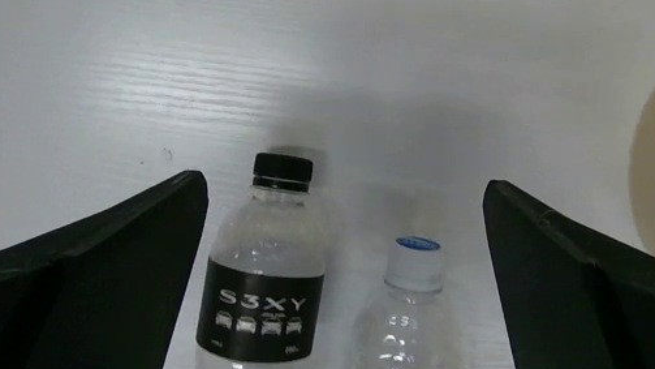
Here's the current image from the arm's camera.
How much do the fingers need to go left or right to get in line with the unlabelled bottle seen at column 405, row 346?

32 mm right

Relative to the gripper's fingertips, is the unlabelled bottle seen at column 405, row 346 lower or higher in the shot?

lower

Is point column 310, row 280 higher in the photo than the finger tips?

no

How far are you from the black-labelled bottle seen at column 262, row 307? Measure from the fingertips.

128 mm

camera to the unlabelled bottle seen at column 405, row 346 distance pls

319 mm

